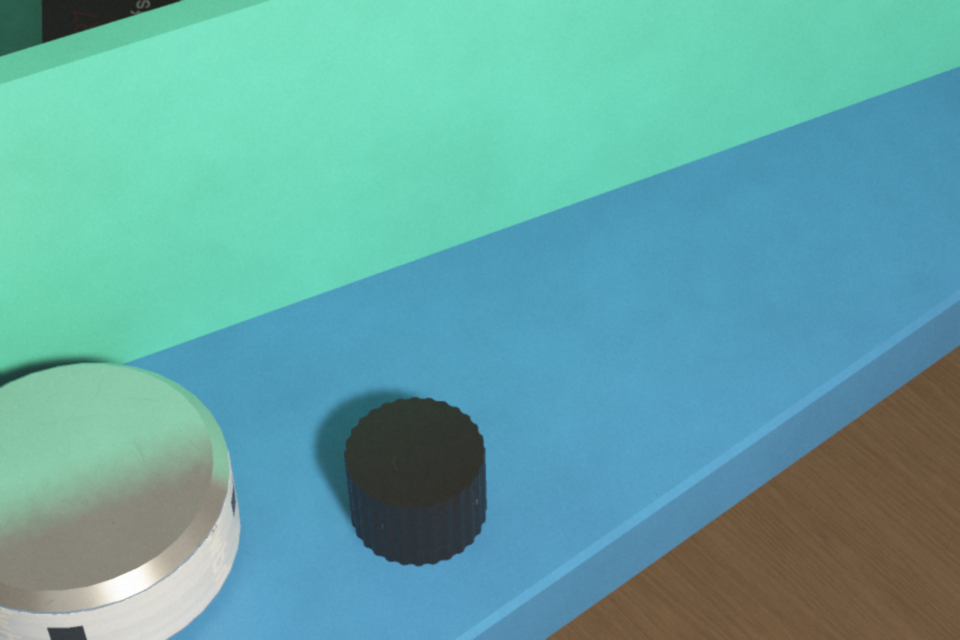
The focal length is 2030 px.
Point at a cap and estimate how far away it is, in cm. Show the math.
Pixel: (416, 481)
Edges: (410, 398), (423, 564)
Apparent size = √((423 - 410)² + (564 - 398)²) = 167 px
Actual size ≈ 4.7 cm
Distance from the camera = focal length · actual size / apparent size = 2030 · 4.7 / 167 = 57.1 cm
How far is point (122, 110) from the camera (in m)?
0.553
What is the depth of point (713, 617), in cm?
157.1
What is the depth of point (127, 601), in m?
0.530
